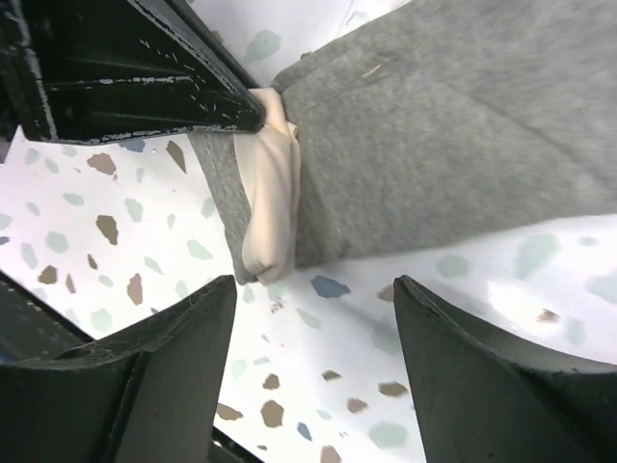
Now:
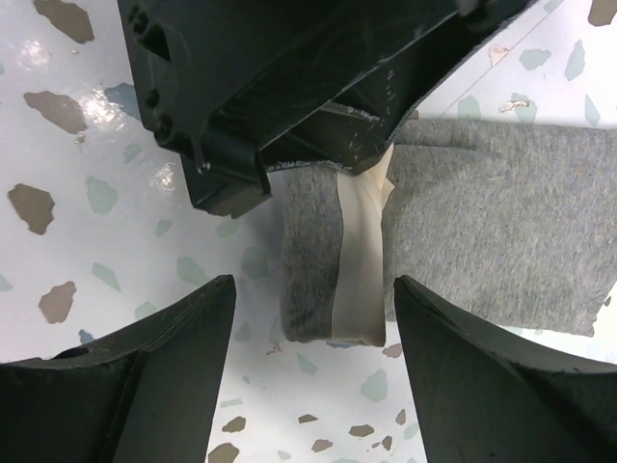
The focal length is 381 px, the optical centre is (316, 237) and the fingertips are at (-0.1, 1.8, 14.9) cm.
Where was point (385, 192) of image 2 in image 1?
[290, 134]
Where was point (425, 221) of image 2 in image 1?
[334, 144]
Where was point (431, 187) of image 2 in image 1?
[317, 111]
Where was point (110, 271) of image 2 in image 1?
[154, 261]
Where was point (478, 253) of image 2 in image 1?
[414, 156]
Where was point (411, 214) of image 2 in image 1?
[316, 144]
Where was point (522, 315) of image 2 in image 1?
[505, 211]
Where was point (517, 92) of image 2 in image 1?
out of view
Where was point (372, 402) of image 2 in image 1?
[391, 356]
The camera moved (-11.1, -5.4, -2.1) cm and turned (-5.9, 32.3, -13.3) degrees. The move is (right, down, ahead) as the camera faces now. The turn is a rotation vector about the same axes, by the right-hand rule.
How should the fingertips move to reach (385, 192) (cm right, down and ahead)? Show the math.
In image 1: (290, 134)
Lens distortion: small
Without the rotation = (290, 134) rotated by (5.9, -32.3, 13.3) degrees = (73, 29)
Parallax in x = 73 - 385 = -312 px
Pixels from centre = 73 - 316 = -243 px
Depth = (focal length × move right - pixels from centre × move ahead) / parallax = (381 × (-11.1) - (-243) × (-2.1)) / (-312) = (-4229.1 - 510.3) / (-312) = -4739.4 / (-312) = 15.2 cm
Right of the camera = (x - centre x) × depth / focal length = (385 - 316) × 15.2 / 381 = 2.8 cm
Down from the camera = (y - centre y) × depth / focal length = (192 - 237) × 15.2 / 381 = -1.8 cm
Offset = (right, down, depth) - fingertips = (2.8, -1.8, 15.2) - (-0.1, 1.8, 14.9) = (2.9, -3.6, 0.3) cm
Between the fingers? no
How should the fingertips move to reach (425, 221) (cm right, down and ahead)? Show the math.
In image 1: (334, 144)
Lens distortion: small
Without the rotation = (334, 144) rotated by (5.9, -32.3, 13.3) degrees = (130, 65)
Parallax in x = 130 - 425 = -295 px
Pixels from centre = 130 - 316 = -186 px
Depth = (focal length × move right - pixels from centre × move ahead) / parallax = (381 × (-11.1) - (-186) × (-2.1)) / (-295) = (-4229.1 - 390.6) / (-295) = -4619.7 / (-295) = 15.7 cm
Right of the camera = (x - centre x) × depth / focal length = (425 - 316) × 15.7 / 381 = 4.5 cm
Down from the camera = (y - centre y) × depth / focal length = (221 - 237) × 15.7 / 381 = -0.7 cm
Offset = (right, down, depth) - fingertips = (4.5, -0.7, 15.7) - (-0.1, 1.8, 14.9) = (4.6, -2.5, 0.8) cm
Between the fingers? no
